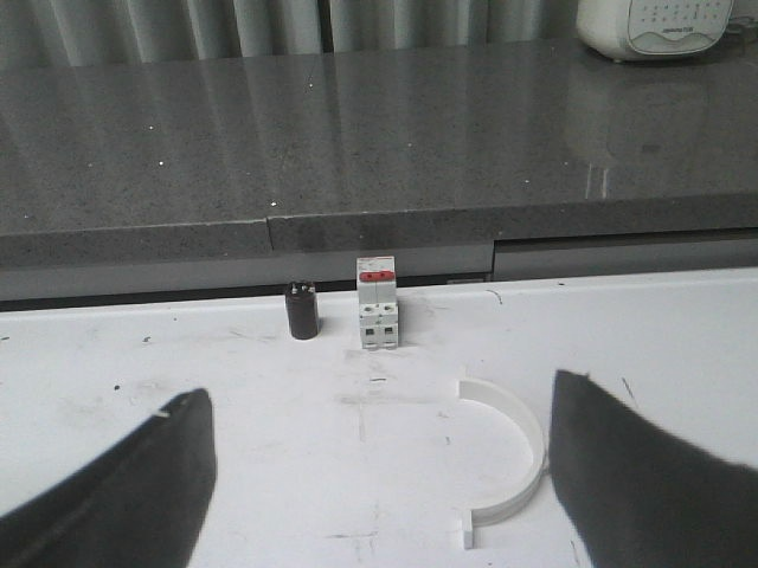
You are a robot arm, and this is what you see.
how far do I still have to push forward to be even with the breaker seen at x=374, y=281 383 millimetres.
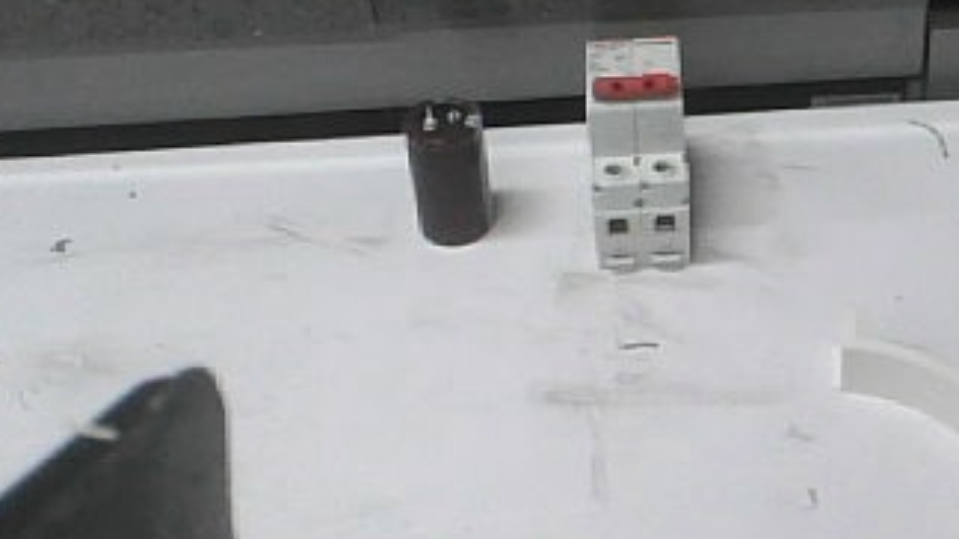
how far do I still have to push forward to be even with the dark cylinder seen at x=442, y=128 398 millimetres.
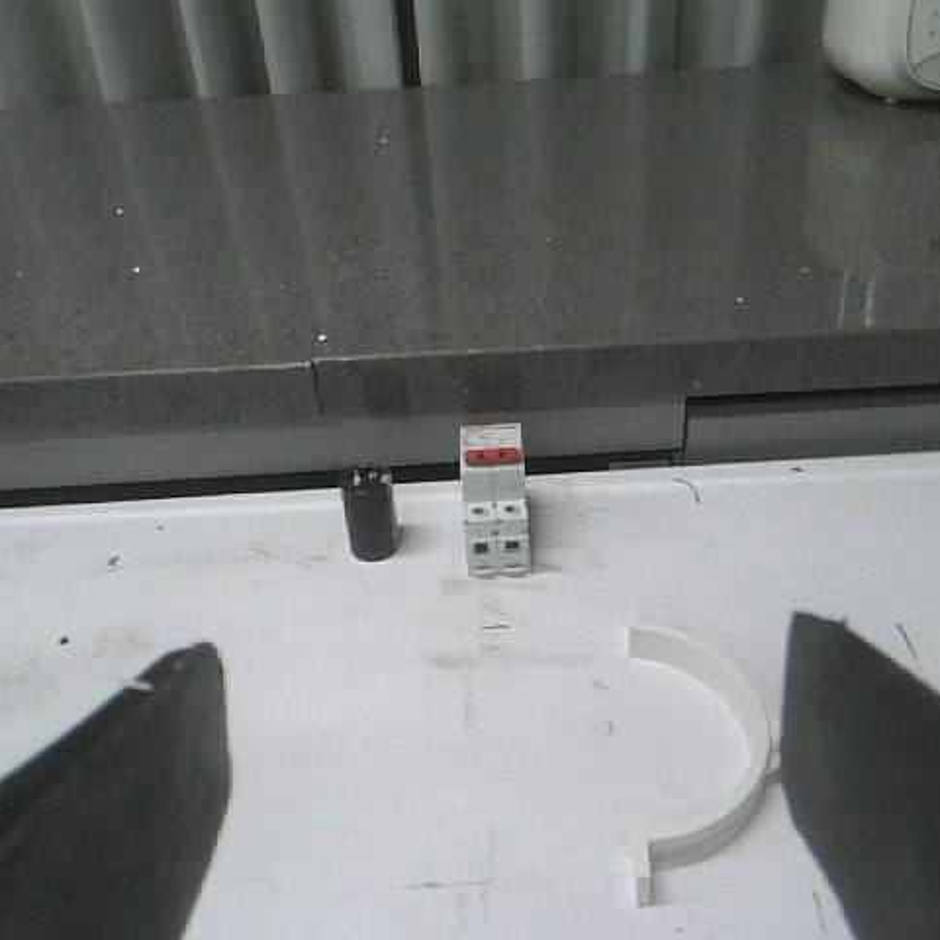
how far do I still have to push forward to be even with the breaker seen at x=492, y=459 387 millimetres.
